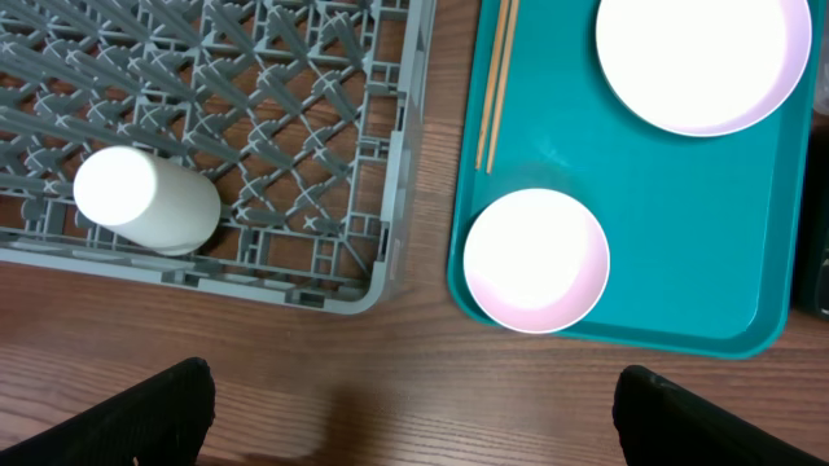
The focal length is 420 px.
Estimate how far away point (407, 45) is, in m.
0.30
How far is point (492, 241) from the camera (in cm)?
37.5
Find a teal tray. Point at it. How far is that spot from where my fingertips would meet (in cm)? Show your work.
Where the fingertips would meet: at (411, 382), depth ≈ 9.5 cm
Teal tray: at (692, 199), depth ≈ 38.8 cm
Ahead = object depth - fingertip depth = 38.8 - 9.5 = 29.3 cm
Right of the fingertips ≈ 25.8 cm
Down from the fingertips ≈ -6.5 cm
Straight-line distance = √(ahead² + right² + down²) = √(29.3² + 25.8² + (-6.5)²) = 39.6 cm
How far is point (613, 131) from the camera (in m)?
0.39
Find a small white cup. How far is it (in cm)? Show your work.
Location: (143, 196)
Opposite edges: (129, 238), (164, 159)
Size in pixels = √((164 - 129)² + (238 - 159)²) = 86 px
Actual size ≈ 6.2 cm
Distance = focal length × actual size / size in pixels = 420 × 6.2 / 86 = 30.3 cm
